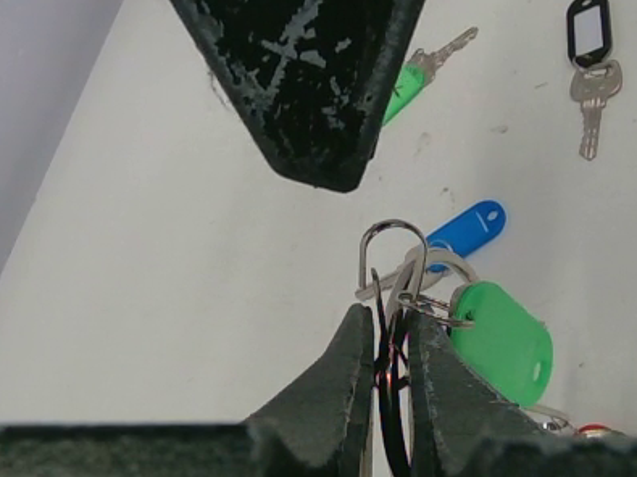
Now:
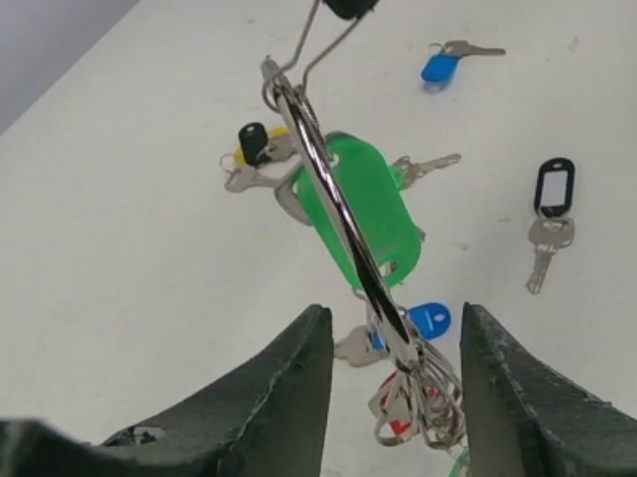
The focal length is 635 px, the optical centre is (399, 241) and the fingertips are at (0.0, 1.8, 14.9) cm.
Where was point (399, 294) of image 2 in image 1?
[444, 204]
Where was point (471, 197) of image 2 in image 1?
[499, 71]
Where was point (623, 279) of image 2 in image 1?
out of view
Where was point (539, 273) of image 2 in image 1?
[591, 134]
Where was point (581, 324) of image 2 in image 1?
out of view
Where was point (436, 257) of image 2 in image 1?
[475, 150]
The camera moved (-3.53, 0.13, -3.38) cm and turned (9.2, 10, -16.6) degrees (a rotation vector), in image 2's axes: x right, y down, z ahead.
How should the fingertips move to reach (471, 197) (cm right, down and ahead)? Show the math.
Same point in image 1: (499, 71)
Lens distortion: small
With the camera's turn undone = (499, 71) rotated by (-9.2, -10, 16.6) degrees = (416, 196)
Disparity in x = 416 - 471 = -55 px
Pixels from centre = 416 - 399 = 17 px
Depth = (focal length * move right - pixels from centre * move ahead) / disparity = (635 * (-3.53) - 17 * (-3.38)) / (-55) = (-2241.55 - (-57.46)) / (-55) = -2184.09 / (-55) = 39.7 cm
Right of the camera = (x - centre x) * depth / focal length = (471 - 399) * 39.7 / 635 = 4.5 cm
Down from the camera = (y - centre y) * depth / focal length = (197 - 241) * 39.7 / 635 = -2.8 cm
Offset = (right, down, depth) - fingertips = (4.5, -2.8, 39.7) - (0.0, 1.8, 14.9) = (4.5, -4.6, 24.8) cm
If I closed now, would that point be between the fingertips? no
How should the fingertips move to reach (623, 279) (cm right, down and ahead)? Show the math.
Same point in image 1: out of view, so can't triangulate
Estimated depth: about 33.2 cm
Right of the camera = (x - centre x) * depth / focal length = (623 - 399) * 33.2 / 635 = 11.7 cm
Down from the camera = (y - centre y) * depth / focal length = (279 - 241) * 33.2 / 635 = 2.0 cm
Offset = (right, down, depth) - fingertips = (11.7, 2.0, 33.2) - (0.0, 1.8, 14.9) = (11.7, 0.2, 18.3) cm
If I closed now, would that point be between the fingertips? no
